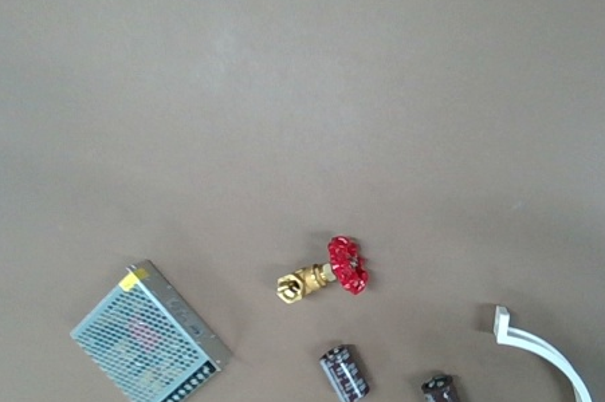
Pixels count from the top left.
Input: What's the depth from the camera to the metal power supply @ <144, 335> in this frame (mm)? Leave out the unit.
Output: 491
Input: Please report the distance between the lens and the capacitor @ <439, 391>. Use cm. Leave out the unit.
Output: 45.3
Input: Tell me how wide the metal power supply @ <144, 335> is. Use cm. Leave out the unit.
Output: 12.7
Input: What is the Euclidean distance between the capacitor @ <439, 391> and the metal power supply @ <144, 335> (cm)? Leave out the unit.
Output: 27.5
